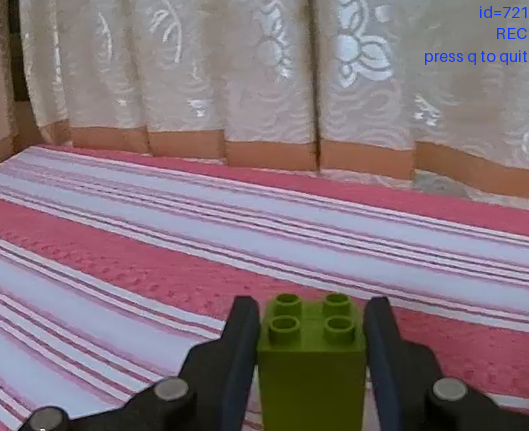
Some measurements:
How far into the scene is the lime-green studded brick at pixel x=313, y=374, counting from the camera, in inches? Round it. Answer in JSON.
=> {"answer_in": 4}
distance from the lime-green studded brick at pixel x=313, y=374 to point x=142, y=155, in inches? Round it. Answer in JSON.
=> {"answer_in": 16}
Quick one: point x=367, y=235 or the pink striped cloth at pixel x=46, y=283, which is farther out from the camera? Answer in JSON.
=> {"answer": "point x=367, y=235"}
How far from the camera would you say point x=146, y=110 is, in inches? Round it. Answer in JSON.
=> {"answer_in": 17}
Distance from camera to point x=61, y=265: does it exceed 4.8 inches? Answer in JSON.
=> {"answer": true}
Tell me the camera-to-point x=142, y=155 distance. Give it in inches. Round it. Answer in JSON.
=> {"answer_in": 18}
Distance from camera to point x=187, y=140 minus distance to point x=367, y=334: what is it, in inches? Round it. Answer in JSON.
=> {"answer_in": 13}
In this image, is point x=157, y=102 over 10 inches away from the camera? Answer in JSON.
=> {"answer": true}
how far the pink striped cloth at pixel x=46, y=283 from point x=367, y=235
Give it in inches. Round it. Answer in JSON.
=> {"answer_in": 9}
